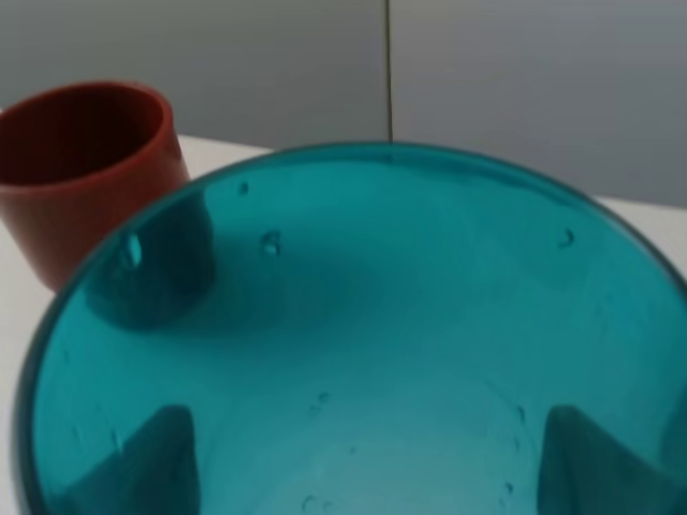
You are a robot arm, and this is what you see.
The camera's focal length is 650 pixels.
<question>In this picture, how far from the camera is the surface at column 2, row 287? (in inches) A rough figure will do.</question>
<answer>12</answer>
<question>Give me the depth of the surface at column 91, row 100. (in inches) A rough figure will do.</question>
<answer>11</answer>
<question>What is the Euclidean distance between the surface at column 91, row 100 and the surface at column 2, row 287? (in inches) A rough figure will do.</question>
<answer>4</answer>
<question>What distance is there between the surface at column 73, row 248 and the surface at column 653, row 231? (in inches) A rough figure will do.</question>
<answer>10</answer>
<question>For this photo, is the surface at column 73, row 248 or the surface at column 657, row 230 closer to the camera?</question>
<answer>surface at column 73, row 248</answer>
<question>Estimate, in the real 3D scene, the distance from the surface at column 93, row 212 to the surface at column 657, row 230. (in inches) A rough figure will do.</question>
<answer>10</answer>
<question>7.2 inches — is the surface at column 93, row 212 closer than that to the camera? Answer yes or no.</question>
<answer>No</answer>
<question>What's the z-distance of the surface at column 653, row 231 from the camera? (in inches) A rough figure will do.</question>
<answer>12</answer>
